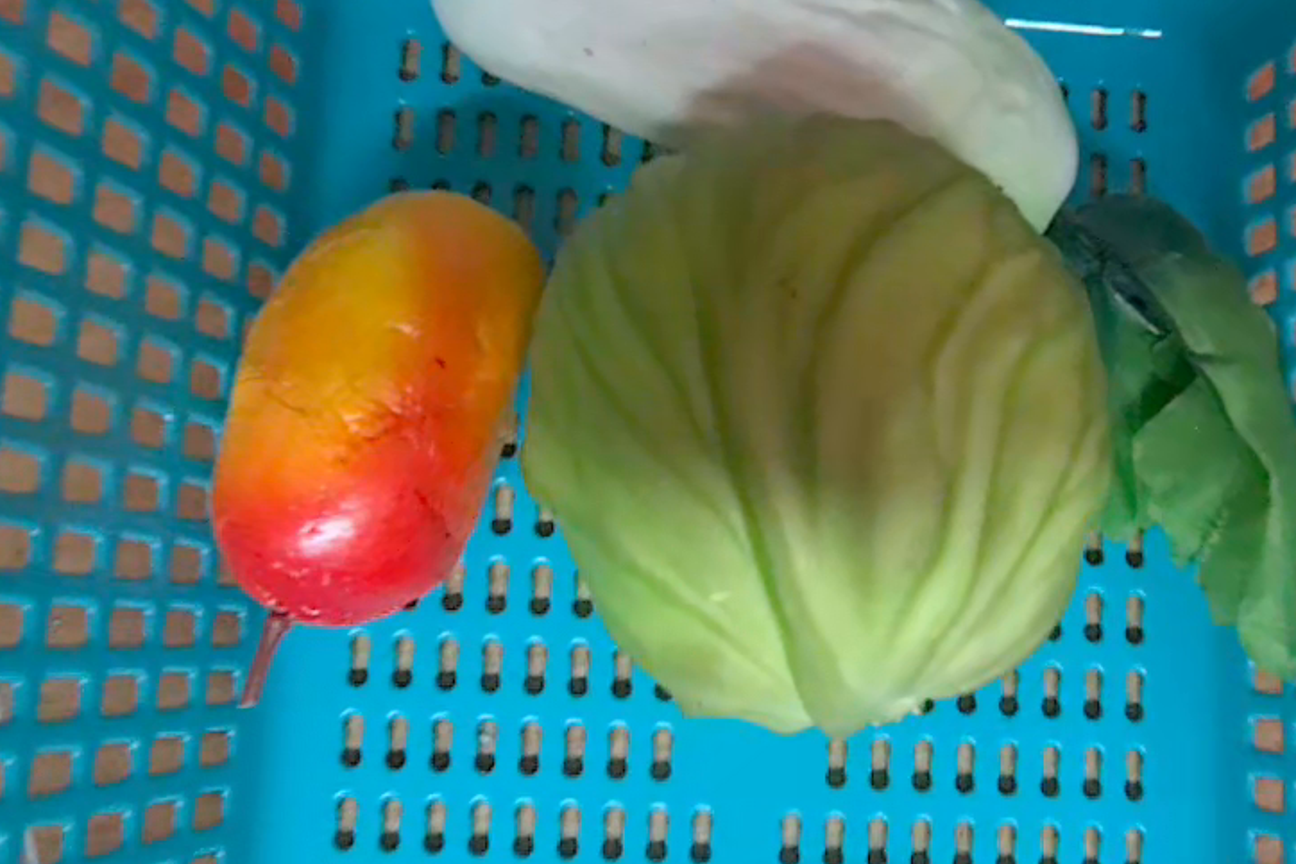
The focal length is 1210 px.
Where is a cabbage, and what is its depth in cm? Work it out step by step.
Position in the image: (820, 426)
Opposite edges: (814, 730), (825, 115)
Size in the image = √((825 − 814)² + (730 − 115)²) = 615 px
Actual size ≈ 8.8 cm
Depth = focal length × actual size / size in the image = 1210 × 8.8 / 615 = 17.3 cm
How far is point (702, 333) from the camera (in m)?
0.176
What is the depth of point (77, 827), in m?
0.193
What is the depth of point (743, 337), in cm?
17.3
